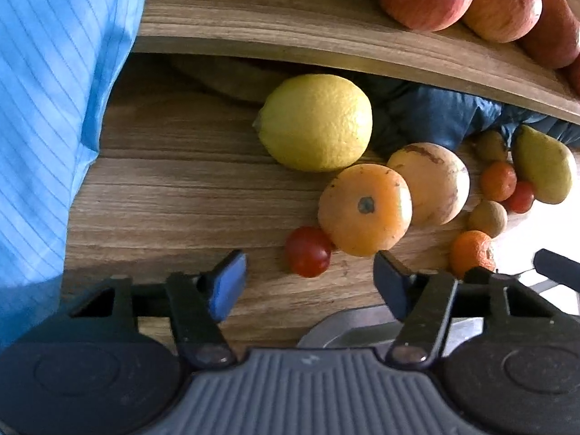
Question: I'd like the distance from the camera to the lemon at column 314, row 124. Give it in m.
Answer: 0.162 meters.

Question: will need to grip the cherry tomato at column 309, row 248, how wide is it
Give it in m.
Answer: 0.024 meters.

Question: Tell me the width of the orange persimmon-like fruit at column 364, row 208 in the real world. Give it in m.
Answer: 0.048 meters.

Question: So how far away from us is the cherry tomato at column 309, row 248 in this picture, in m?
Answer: 0.161 meters.

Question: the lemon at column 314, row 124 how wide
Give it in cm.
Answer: 6.2 centimeters.

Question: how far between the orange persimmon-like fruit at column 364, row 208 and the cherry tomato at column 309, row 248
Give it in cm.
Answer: 3.4 centimeters.

